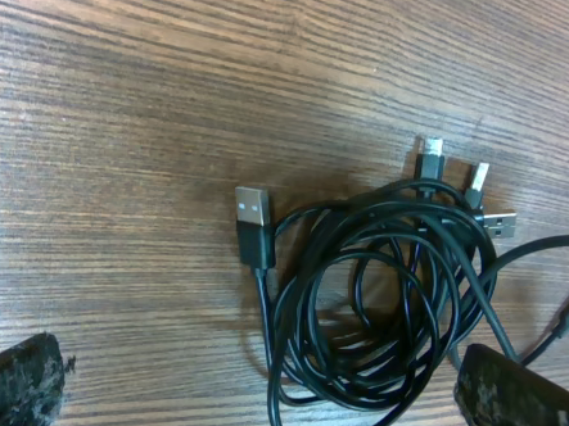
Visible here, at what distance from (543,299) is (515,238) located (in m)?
0.056

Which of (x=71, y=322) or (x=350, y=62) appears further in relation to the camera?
(x=350, y=62)

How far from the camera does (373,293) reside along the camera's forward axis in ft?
0.625

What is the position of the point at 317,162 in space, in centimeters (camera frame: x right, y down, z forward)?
(1.3, -2.0, 16.3)

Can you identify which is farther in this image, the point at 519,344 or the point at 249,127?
the point at 519,344

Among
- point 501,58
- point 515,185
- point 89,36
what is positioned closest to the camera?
point 89,36

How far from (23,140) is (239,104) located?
0.067m

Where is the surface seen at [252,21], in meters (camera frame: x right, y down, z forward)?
(-0.011, -0.064, 0.138)

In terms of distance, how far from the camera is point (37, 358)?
8.3cm

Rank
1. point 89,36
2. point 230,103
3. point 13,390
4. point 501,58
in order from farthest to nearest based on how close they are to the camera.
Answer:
point 501,58, point 230,103, point 89,36, point 13,390

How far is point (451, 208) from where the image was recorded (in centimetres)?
17.8

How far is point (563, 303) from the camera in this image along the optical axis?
10.49 inches

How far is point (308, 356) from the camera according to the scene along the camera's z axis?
169mm

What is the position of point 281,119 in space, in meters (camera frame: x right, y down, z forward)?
(-0.001, -0.034, 0.152)

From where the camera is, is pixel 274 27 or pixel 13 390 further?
pixel 274 27

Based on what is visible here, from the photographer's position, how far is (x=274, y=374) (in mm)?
158

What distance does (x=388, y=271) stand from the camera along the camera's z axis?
0.192m

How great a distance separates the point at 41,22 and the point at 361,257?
0.131 m

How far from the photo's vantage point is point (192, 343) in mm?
156

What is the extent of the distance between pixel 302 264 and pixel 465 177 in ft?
0.319

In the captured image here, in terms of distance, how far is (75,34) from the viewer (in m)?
0.116

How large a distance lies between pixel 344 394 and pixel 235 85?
0.130 meters

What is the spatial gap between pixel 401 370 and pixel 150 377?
106mm
